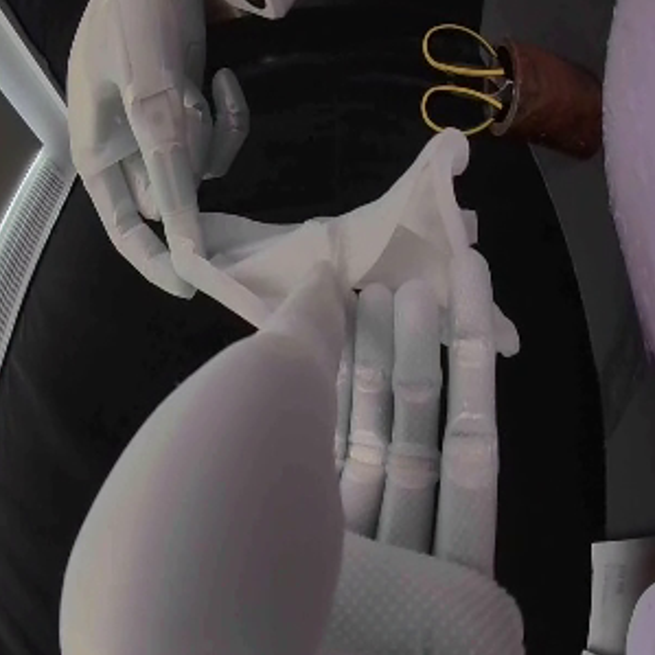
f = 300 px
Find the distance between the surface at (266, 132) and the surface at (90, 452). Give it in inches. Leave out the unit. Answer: 35.5
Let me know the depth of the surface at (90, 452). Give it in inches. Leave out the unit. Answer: 22.2
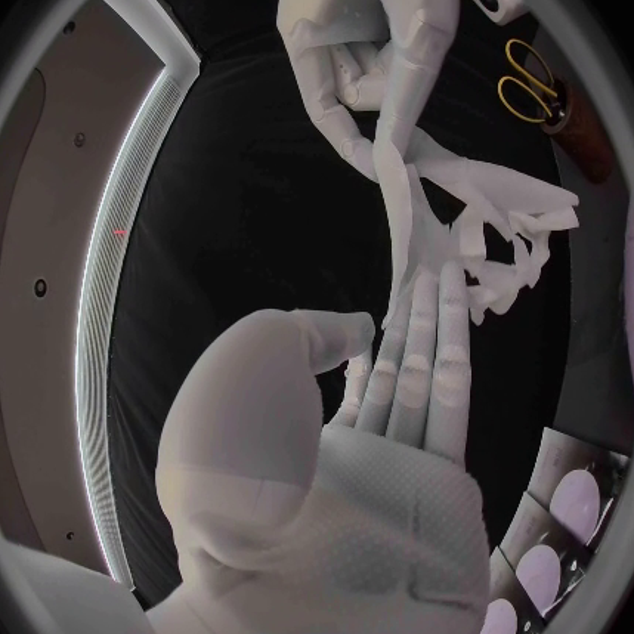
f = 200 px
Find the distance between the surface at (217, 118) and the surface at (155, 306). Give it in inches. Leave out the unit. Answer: 30.5
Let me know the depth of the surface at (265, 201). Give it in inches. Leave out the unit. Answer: 24.3
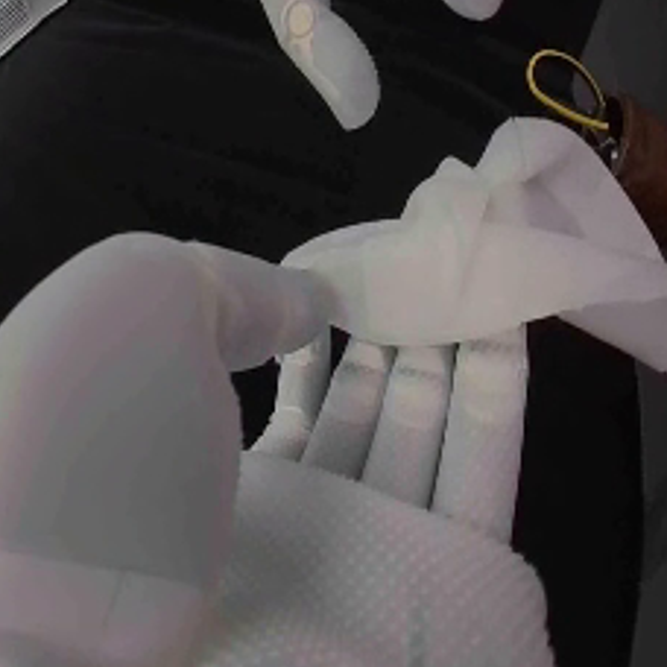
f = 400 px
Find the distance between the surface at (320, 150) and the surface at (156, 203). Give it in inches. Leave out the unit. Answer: 14.3
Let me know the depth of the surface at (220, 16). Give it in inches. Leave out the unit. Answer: 40.4
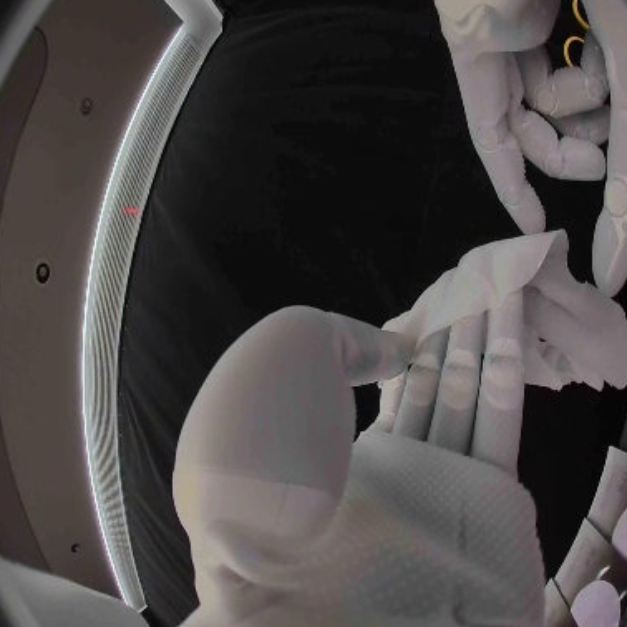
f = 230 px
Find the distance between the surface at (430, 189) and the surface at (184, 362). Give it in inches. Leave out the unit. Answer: 36.2
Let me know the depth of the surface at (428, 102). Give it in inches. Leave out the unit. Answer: 18.5
